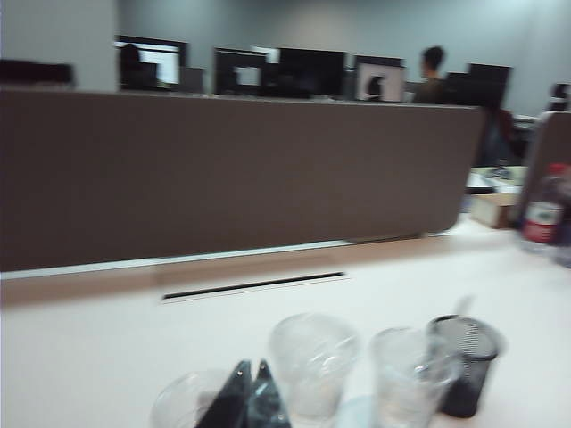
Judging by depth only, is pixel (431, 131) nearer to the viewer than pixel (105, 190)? No.
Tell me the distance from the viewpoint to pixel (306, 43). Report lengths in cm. 499.5 cm.
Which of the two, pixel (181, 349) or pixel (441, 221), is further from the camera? Pixel (441, 221).
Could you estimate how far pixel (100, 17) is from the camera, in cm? 257.7 cm.
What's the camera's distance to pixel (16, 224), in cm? 73.0 cm.
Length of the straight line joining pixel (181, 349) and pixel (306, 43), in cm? 496.4 cm.
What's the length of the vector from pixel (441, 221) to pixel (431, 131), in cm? 26.4 cm.
